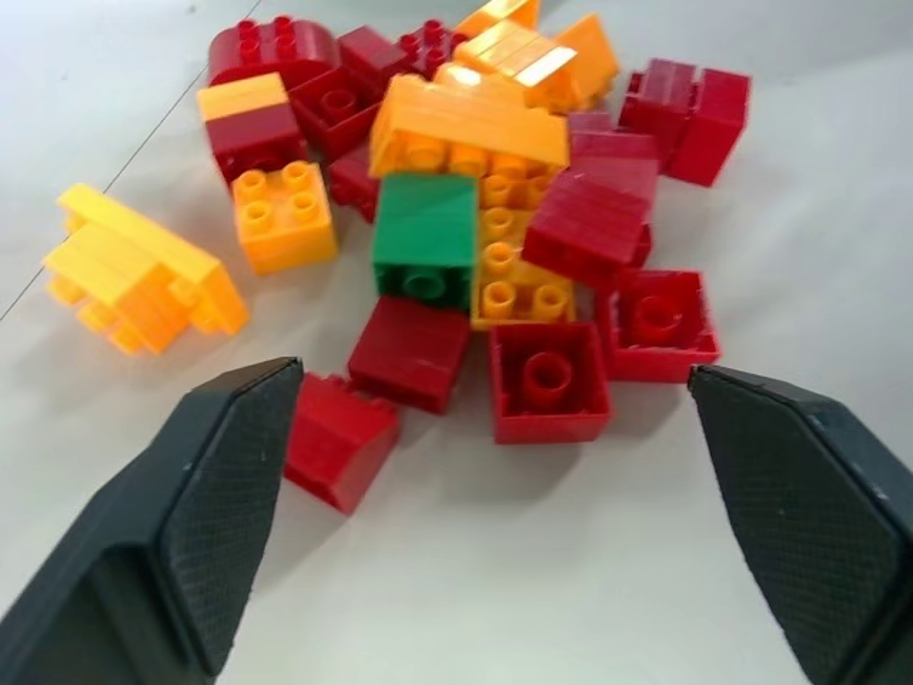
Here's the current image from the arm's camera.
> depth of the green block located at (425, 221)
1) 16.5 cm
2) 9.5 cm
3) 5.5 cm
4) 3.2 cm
1)
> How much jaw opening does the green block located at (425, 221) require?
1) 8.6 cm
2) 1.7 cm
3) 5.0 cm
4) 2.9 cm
4)
